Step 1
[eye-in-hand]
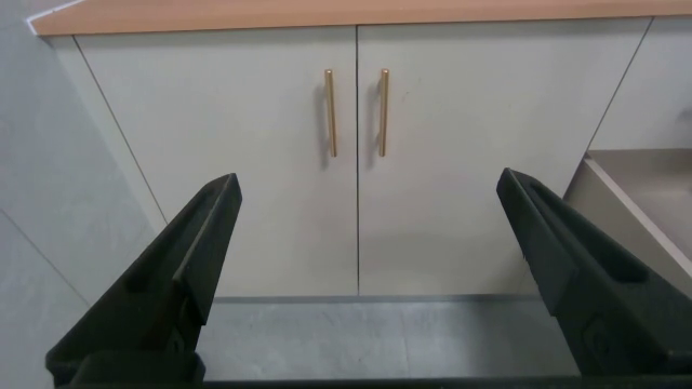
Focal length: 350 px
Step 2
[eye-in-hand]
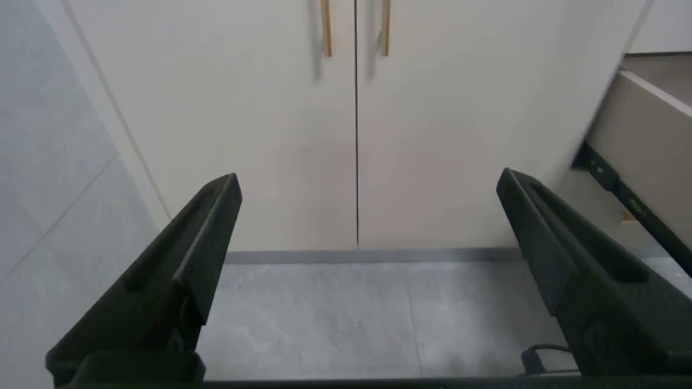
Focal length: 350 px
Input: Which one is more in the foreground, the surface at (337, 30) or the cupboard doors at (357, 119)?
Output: surface at (337, 30)
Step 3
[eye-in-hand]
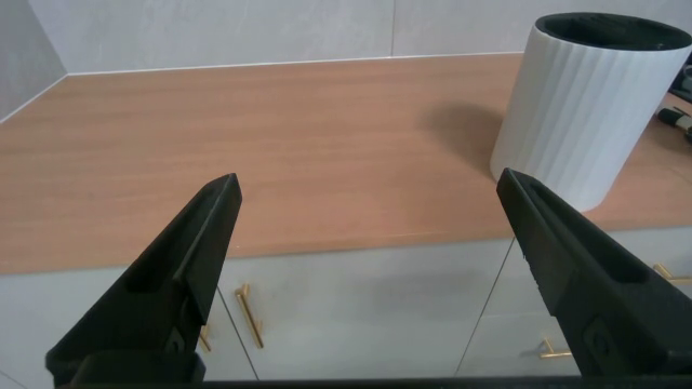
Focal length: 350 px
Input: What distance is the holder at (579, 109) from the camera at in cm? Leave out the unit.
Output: 37.0
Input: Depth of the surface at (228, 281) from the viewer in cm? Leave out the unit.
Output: 46.1
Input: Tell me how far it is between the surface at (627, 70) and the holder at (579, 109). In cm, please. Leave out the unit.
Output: 5.0
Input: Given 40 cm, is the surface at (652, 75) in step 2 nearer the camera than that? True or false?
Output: false
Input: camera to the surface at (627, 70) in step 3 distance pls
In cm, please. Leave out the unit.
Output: 33.4
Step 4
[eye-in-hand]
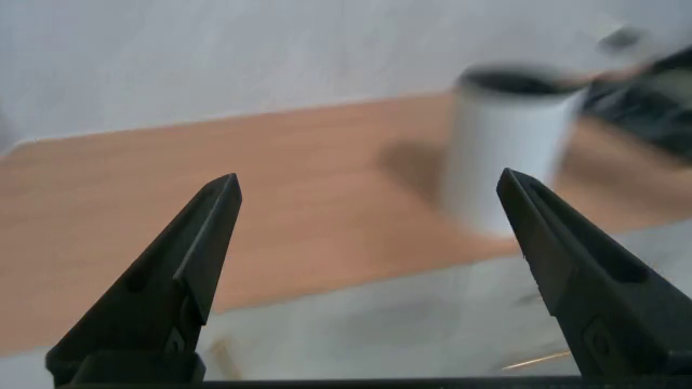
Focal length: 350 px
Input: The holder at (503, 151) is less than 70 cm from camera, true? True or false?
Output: true
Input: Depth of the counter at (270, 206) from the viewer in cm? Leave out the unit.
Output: 58.2
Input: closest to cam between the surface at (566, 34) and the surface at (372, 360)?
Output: surface at (372, 360)
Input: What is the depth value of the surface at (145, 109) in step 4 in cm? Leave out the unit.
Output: 85.1
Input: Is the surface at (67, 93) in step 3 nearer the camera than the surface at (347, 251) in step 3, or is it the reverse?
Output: surface at (347, 251) in step 3
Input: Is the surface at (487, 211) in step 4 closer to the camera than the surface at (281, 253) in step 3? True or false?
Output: false
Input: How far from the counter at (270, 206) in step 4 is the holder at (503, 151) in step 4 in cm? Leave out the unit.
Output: 35.7
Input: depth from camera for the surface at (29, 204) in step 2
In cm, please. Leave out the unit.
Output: 47.7
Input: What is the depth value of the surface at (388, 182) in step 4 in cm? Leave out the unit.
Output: 62.4
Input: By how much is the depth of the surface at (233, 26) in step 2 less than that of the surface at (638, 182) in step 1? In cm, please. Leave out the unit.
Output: 18.7
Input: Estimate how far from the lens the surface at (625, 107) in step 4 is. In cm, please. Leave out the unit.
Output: 84.4
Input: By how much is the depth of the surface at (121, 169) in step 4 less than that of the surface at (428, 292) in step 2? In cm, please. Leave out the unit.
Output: 19.9
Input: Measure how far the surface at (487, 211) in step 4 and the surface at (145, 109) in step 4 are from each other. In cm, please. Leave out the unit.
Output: 80.8
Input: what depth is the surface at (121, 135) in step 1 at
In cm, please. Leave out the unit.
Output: 61.2
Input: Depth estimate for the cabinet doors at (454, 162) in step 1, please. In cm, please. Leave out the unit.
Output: 65.6
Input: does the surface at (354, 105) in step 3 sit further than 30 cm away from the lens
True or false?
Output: true
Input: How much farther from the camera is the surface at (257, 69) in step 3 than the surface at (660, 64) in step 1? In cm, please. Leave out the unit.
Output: 29.3
